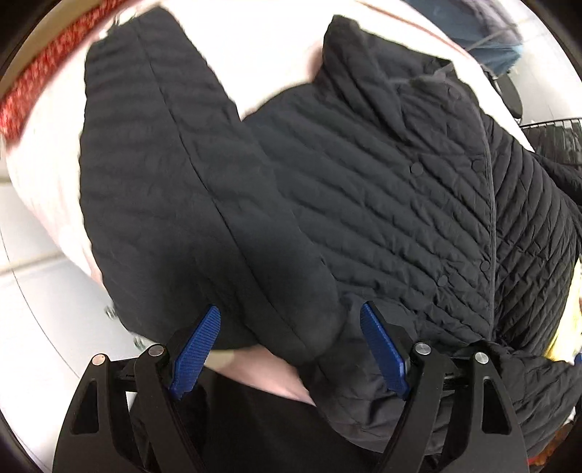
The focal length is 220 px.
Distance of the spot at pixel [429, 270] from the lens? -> About 0.195 m.
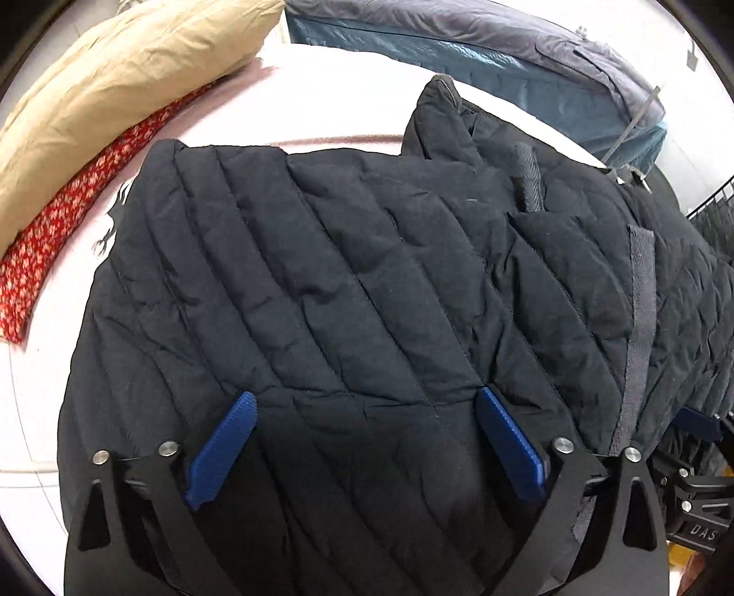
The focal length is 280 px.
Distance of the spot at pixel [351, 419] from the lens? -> About 0.095 m.
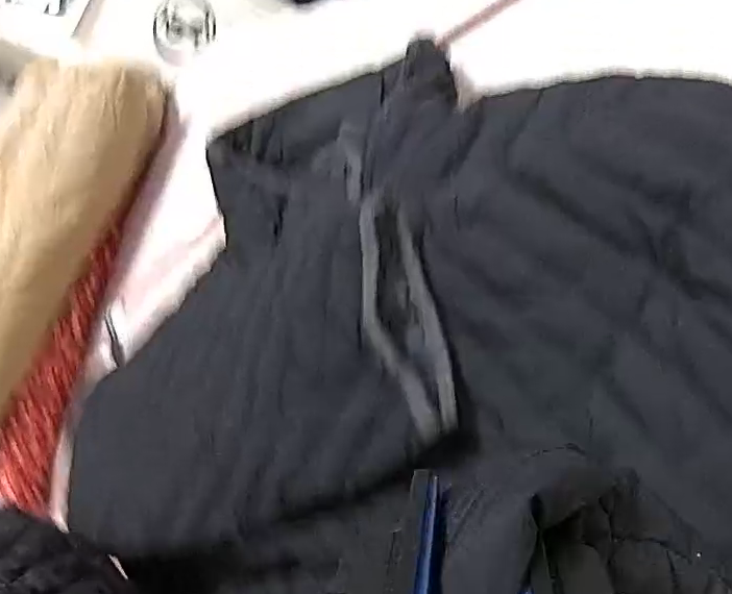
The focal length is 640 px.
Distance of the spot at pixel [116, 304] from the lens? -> About 0.755 m.
